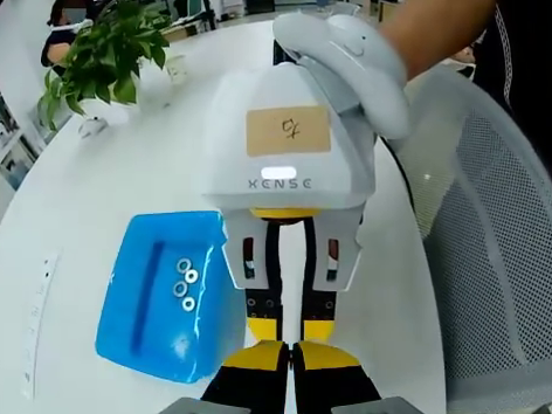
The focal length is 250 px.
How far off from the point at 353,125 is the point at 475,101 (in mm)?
288

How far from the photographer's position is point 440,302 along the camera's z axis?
0.767 feet

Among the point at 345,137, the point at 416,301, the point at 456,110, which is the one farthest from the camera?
the point at 456,110

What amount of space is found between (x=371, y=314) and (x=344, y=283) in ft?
0.33

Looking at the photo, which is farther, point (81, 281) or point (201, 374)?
point (81, 281)

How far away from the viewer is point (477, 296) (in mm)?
182

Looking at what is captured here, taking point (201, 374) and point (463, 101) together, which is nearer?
point (201, 374)

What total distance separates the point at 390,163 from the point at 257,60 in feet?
1.90

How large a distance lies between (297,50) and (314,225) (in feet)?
0.31

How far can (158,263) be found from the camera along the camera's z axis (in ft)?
0.90

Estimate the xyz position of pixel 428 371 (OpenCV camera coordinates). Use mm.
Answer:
(146, 155, 164)

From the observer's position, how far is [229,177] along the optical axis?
0.255 ft

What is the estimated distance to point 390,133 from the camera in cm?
8.3

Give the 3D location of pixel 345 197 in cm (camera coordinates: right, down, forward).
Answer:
(2.2, -0.3, 7.7)

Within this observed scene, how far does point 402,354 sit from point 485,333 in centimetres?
9.3

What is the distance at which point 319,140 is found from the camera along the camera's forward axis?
0.07 metres

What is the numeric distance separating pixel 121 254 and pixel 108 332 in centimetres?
8.7

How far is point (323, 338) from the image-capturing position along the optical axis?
14.8 centimetres

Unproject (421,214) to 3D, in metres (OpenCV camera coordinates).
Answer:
(0.217, 0.007, 0.324)

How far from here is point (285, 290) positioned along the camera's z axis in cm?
24.1

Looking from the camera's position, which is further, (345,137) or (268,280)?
(268,280)

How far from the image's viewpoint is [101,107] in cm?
52.0

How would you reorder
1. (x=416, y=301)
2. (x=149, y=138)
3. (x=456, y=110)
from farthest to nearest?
(x=149, y=138) → (x=456, y=110) → (x=416, y=301)
